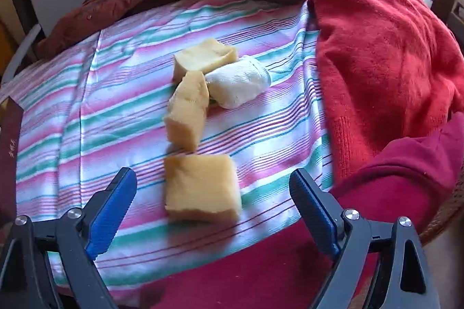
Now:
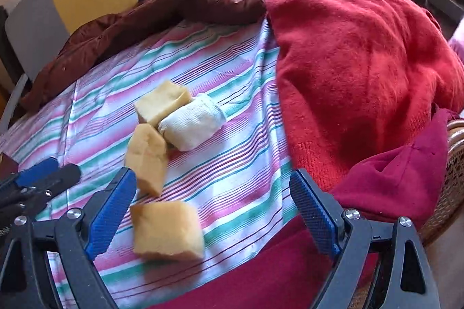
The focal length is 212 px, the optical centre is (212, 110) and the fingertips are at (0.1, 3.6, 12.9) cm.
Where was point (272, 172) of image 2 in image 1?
[313, 140]
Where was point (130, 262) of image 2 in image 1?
[153, 222]
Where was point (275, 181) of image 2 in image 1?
[316, 148]
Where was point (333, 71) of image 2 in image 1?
[373, 60]
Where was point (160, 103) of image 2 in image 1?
[204, 57]
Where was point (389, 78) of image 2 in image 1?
[417, 78]
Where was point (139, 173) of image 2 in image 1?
[187, 121]
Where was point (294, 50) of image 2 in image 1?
[337, 34]
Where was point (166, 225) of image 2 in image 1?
[208, 180]
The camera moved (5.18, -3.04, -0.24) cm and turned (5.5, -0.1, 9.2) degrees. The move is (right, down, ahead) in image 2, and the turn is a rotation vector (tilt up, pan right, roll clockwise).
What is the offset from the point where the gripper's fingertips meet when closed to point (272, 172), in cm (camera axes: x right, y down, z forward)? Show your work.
Same point in image 1: (313, 140)
Lens distortion: too large to triangulate
Depth by eye ≈ 20.6 cm
Right of the camera ≈ 6.2 cm
Down from the camera ≈ 6.4 cm
From the fingertips = (right, down, depth) − fingertips = (6.2, 6.4, 20.6) − (0.1, 3.6, 12.9) = (6.1, 2.8, 7.7) cm
Would the fingertips close on that exact spot? no
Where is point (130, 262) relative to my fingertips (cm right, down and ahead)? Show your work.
Same point in image 1: (153, 222)
Lens distortion: too large to triangulate
Depth by eye ≈ 17.9 cm
Right of the camera ≈ -9.2 cm
Down from the camera ≈ 17.2 cm
From the fingertips = (right, down, depth) − fingertips = (-9.2, 17.2, 17.9) − (0.1, 3.6, 12.9) = (-9.3, 13.6, 5.0) cm
Would the fingertips close on that exact spot? no
